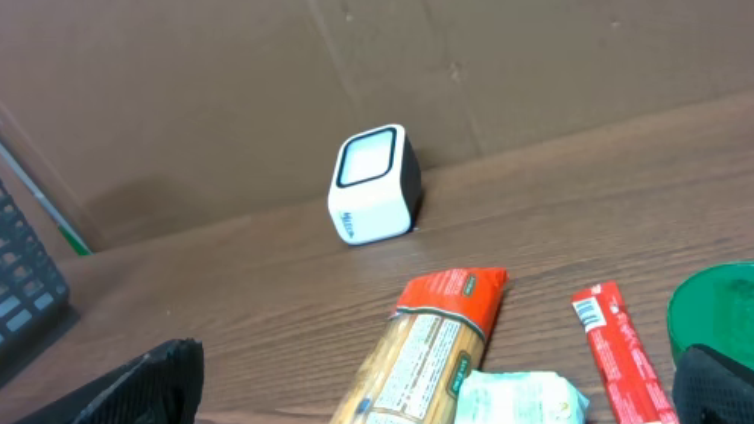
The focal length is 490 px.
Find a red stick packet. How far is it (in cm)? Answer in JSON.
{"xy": [636, 394], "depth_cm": 26.6}
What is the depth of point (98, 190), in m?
0.877
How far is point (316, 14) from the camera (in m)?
0.609
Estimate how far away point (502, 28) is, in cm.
56.6
